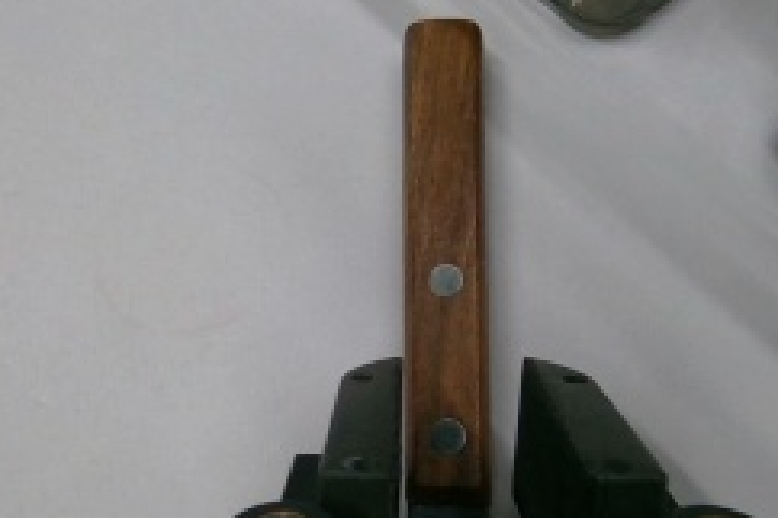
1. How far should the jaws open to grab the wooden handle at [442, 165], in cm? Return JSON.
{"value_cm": 1.2}
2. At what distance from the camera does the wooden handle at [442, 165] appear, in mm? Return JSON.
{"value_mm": 127}
